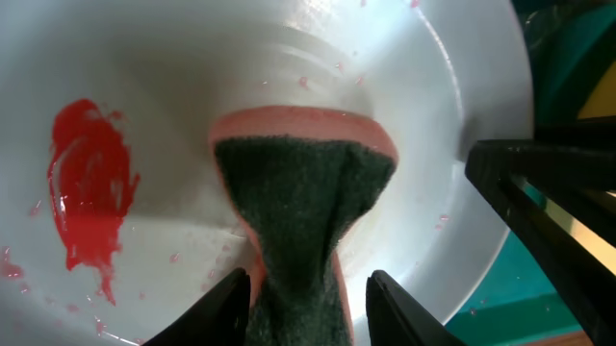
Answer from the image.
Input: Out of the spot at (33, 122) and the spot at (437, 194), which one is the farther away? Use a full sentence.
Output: Of the two, the spot at (33, 122) and the spot at (437, 194), the farther is the spot at (437, 194).
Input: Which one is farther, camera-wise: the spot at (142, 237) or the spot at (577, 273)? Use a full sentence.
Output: Measured from the camera, the farther of the spot at (142, 237) and the spot at (577, 273) is the spot at (142, 237).
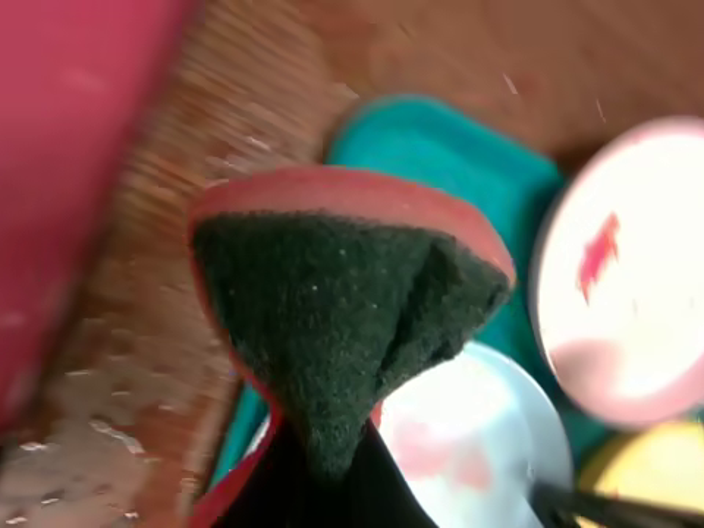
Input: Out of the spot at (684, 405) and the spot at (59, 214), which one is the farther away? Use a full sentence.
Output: Of the two, the spot at (684, 405) and the spot at (59, 214), the farther is the spot at (684, 405).
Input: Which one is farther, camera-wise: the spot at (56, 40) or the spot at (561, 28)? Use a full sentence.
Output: Measured from the camera, the farther of the spot at (56, 40) and the spot at (561, 28) is the spot at (561, 28).
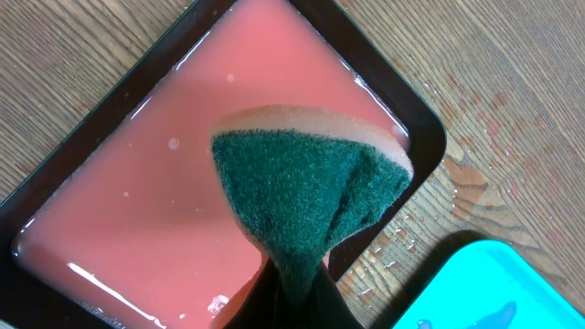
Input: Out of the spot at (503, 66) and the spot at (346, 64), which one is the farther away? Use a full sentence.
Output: Of the two, the spot at (503, 66) and the spot at (346, 64), the farther is the spot at (503, 66).
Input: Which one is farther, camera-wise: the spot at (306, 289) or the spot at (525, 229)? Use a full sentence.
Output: Measured from the camera, the farther of the spot at (306, 289) and the spot at (525, 229) is the spot at (525, 229).
